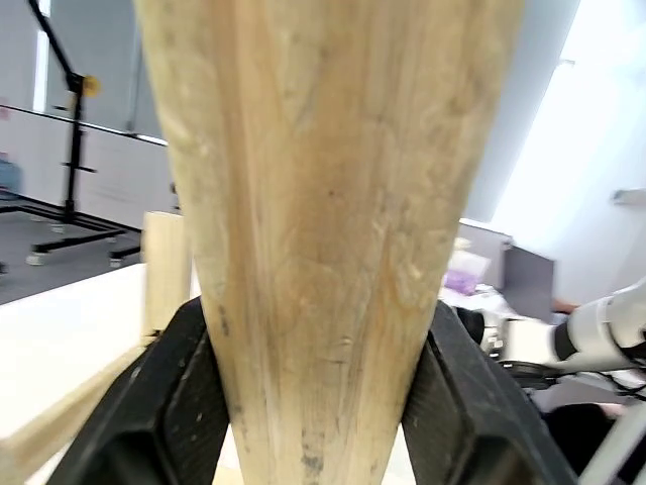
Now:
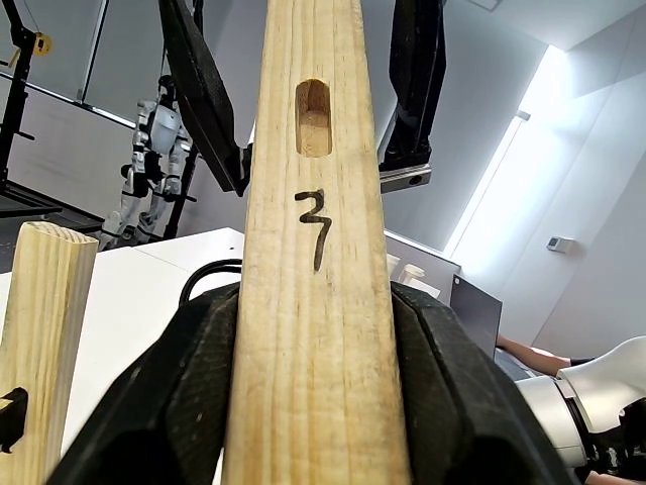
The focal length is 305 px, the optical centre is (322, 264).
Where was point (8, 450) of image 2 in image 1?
hidden
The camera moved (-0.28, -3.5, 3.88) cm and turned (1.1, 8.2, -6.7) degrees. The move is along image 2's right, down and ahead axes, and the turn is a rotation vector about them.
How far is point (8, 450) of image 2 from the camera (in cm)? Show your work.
Match in image 1: hidden, so can't triangulate
Estimated depth ≈ 17.2 cm
